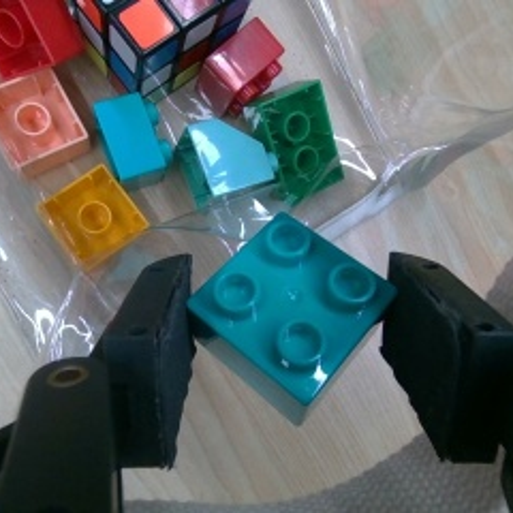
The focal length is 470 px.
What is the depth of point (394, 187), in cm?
24.4
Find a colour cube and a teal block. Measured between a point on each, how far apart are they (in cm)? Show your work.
Colour cube: at (152, 37), depth ≈ 15.8 cm
Teal block: at (140, 154), depth ≈ 18.1 cm
Gap across the image ≈ 3.6 cm
Depth gap = 18.1 - 15.8 = 2.3 cm
Distance = √(gap across the image² + depth gap²) = √(3.6² + 2.3²) = 4.3 cm
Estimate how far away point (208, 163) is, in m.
0.19
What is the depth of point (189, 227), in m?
0.22
